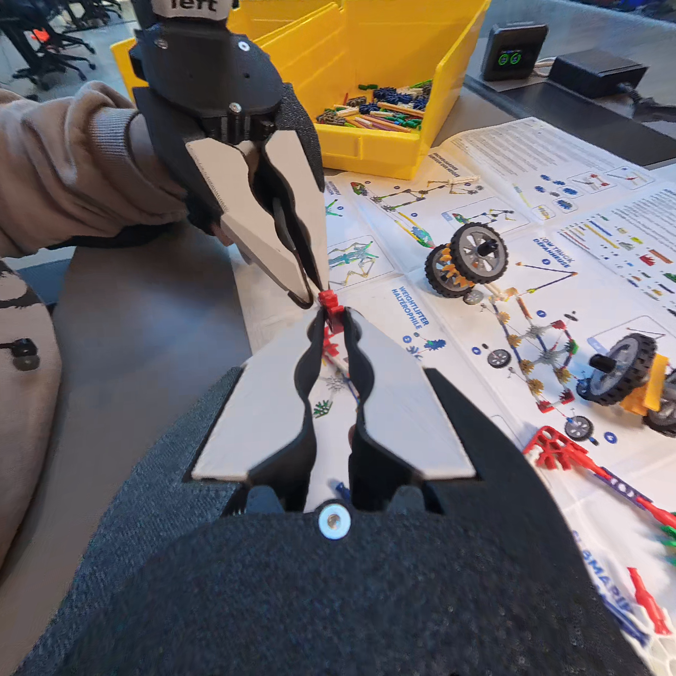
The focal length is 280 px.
Q: ok so the point at [654, 35] and the point at [370, 221], which one is further away from the camera in this shot
Answer in JSON.
A: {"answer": "point at [654, 35]"}
Q: Could you estimate how far the point at [395, 35] is from the camera? I need it in meters. Answer in JSON.
A: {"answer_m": 0.431}
Q: Could you estimate how far the point at [597, 19] is from the camera? I need it in meters. Answer in JSON.
A: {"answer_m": 2.861}
Q: How far is the point at [586, 341] from me, looking through this camera? I need it in meters. Answer in JSON.
A: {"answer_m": 0.201}
Q: If you measured from the camera, would the point at [608, 510] or the point at [126, 445] be closer? Answer in JSON.
A: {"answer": "point at [608, 510]"}
